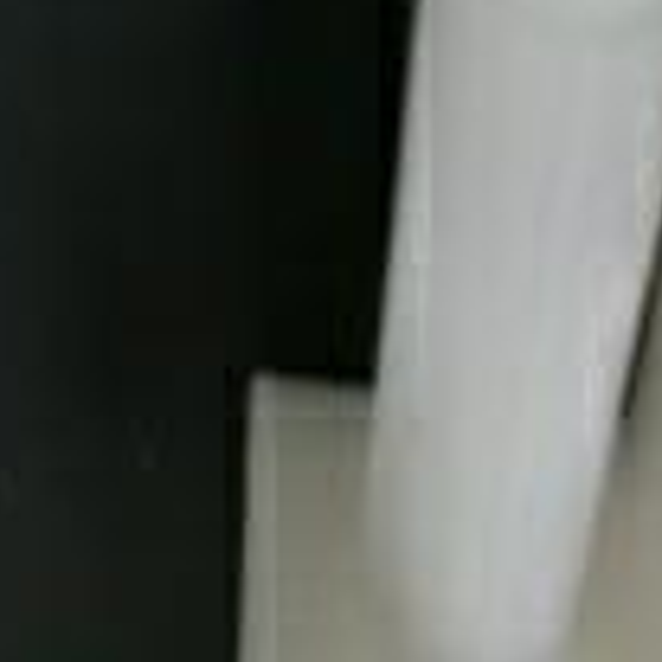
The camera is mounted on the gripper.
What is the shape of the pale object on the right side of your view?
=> Long and straight, like a bar
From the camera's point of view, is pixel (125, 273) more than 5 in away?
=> Nope
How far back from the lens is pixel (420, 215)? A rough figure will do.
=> From where the picture was taken, pixel (420, 215) is about 2 in away.
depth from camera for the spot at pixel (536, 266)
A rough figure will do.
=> Looking through the camera, the spot at pixel (536, 266) is about 2 in away.
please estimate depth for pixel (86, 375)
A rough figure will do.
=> Relative to the camera, pixel (86, 375) sits at a depth of 3 in.
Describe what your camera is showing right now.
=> A blurry close-up shows a long whitish bar slanting down in front of a beige surface, with a large black area on the left.
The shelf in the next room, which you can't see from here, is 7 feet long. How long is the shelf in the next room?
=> 7 feet
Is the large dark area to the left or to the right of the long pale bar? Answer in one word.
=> Left
